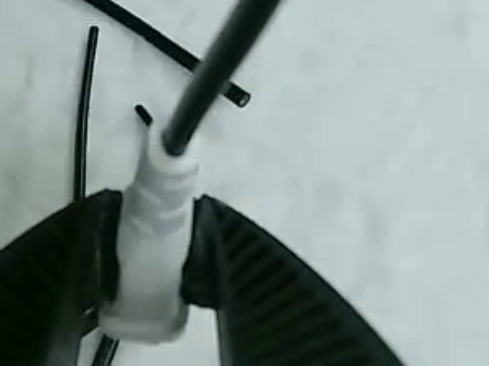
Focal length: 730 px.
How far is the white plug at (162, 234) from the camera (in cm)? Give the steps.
Physical span ≈ 1.3 cm
Opposite edges: (119, 226), (190, 240)
Apparent span = √((190 - 119)² + (240 - 226)²) = 72 px
Distance from the camera = focal length · physical span / apparent span = 730 · 1.3 / 72 = 13.2 cm
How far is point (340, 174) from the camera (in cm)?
23.3
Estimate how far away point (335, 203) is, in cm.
23.0
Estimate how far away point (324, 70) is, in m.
0.249
